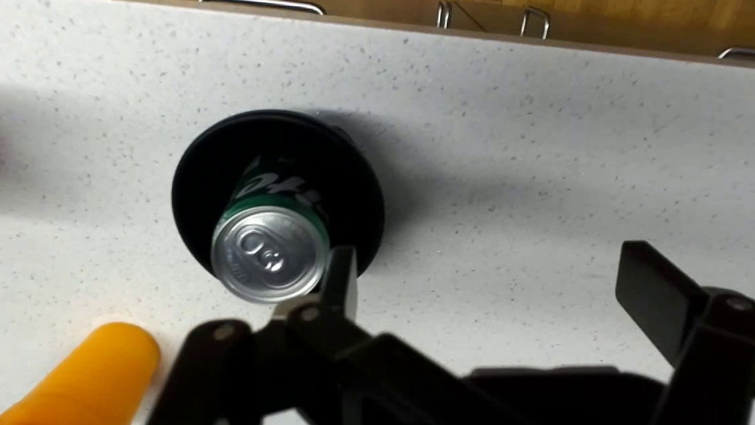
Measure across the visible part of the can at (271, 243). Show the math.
Actual size ≈ 7.1 cm
Edge pixels: (245, 298), (306, 175)
Size in the image = √((306 - 245)² + (298 - 175)²) = 137 px
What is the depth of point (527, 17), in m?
1.012
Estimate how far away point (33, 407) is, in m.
0.310
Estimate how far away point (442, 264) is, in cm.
36.7
